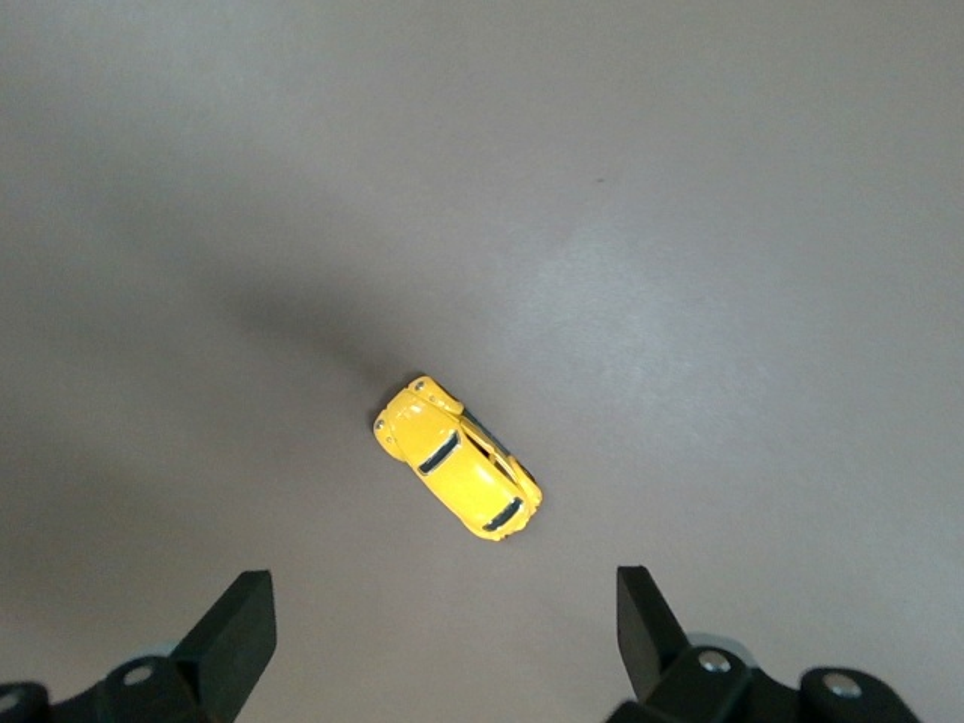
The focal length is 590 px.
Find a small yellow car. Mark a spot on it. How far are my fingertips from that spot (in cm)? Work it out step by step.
Where the fingertips would meet: pixel (447, 576), depth ≈ 16.4 cm
Small yellow car: pixel (427, 428), depth ≈ 30.0 cm
Ahead = object depth - fingertip depth = 30.0 - 16.4 = 13.6 cm
Right of the fingertips ≈ -1.9 cm
Down from the fingertips ≈ -2.7 cm
Straight-line distance = √(ahead² + right² + down²) = √(13.6² + (-1.9)² + (-2.7)²) = 14.0 cm
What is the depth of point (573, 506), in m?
0.342
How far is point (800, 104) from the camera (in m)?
0.316
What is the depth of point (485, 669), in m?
0.354
